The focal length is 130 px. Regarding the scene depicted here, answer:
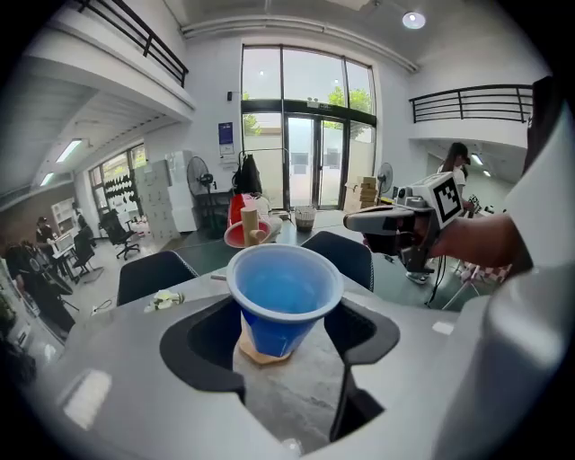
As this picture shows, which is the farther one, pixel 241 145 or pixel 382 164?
pixel 382 164

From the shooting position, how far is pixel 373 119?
271.7 centimetres

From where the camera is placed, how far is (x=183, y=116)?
179.0 cm

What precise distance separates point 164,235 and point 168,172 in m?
1.463

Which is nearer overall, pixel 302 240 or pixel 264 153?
pixel 302 240

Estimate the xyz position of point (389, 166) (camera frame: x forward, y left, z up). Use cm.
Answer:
(281.9, -275.3, 156.2)

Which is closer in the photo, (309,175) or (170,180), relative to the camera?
(170,180)

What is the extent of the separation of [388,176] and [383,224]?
158.30 inches

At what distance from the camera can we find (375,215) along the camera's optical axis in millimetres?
163

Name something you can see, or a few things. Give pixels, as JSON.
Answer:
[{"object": "blue cup", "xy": [283, 301]}, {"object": "glass doors", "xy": [307, 136]}]

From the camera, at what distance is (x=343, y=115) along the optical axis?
103.84 inches

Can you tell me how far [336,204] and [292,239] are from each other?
2.093m

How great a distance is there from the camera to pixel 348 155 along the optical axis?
3.078 metres

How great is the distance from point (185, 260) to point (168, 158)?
209.8cm

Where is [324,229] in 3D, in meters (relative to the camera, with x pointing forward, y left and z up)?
(2.565, -0.804, -0.055)

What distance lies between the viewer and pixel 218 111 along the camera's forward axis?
7.014 feet

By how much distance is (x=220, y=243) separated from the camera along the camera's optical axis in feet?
7.093

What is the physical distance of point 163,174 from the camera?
6.885ft
